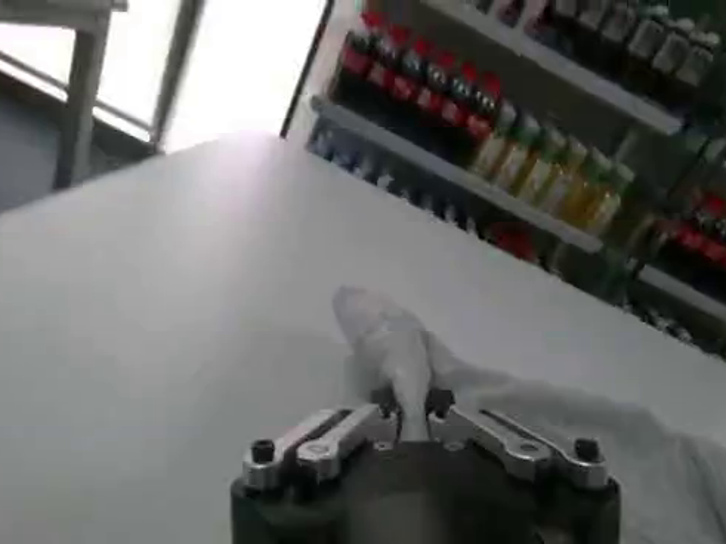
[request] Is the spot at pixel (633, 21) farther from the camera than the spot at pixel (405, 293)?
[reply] Yes.
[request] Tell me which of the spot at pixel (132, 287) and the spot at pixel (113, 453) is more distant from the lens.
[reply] spot at pixel (132, 287)
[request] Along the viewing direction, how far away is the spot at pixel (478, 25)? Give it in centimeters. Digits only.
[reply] 120
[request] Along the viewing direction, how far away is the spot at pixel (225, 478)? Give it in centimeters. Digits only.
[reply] 20
